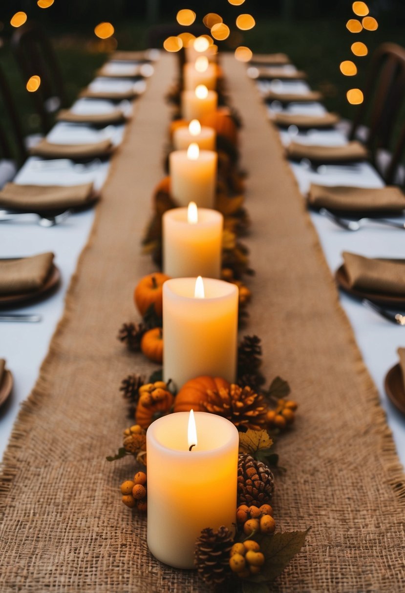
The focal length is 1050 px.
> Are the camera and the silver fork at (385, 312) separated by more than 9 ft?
No.
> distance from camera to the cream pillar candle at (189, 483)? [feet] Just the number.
3.1
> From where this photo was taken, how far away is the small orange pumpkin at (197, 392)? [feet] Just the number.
3.7
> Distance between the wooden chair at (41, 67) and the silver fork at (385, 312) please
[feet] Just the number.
6.6
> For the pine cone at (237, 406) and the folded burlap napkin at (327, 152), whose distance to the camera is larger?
folded burlap napkin
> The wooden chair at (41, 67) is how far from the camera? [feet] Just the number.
10.3
